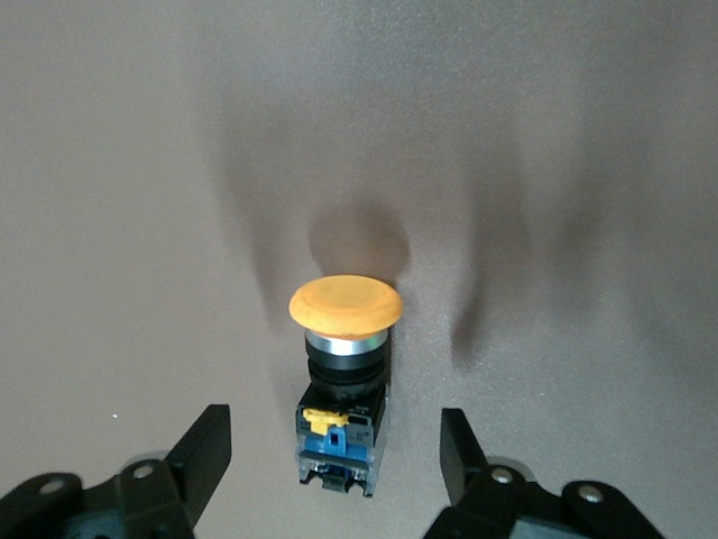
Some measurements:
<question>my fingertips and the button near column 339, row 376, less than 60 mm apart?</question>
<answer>Yes</answer>
